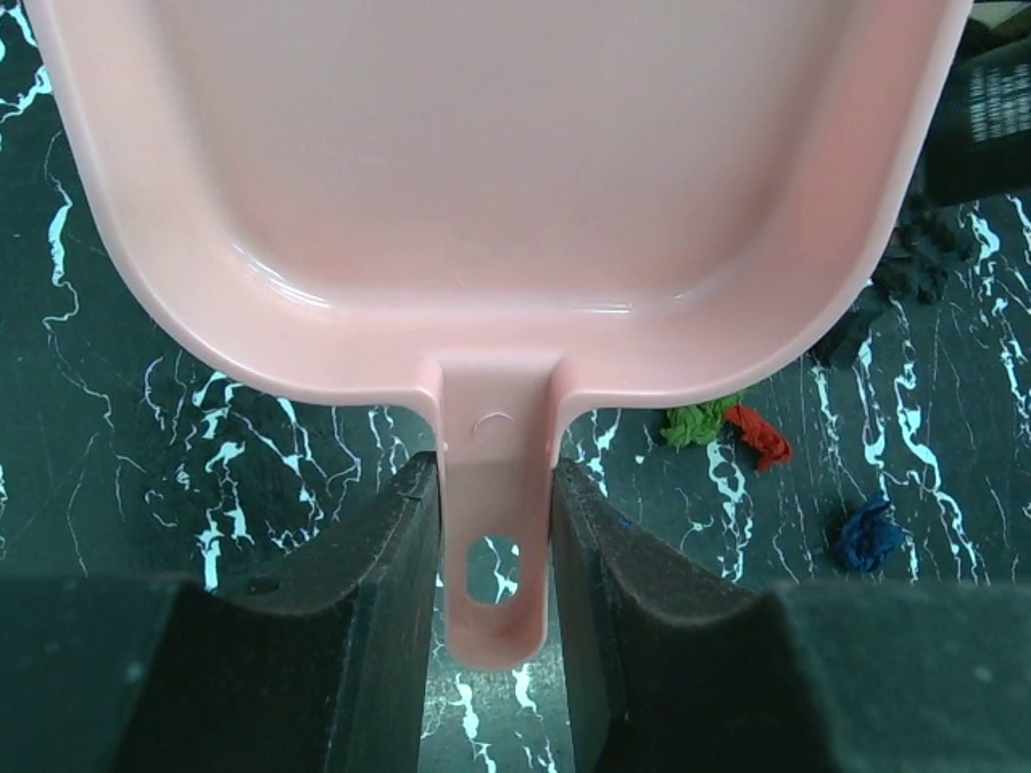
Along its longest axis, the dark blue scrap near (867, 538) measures 4.5 centimeters.
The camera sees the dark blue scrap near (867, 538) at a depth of 41.9 centimeters.
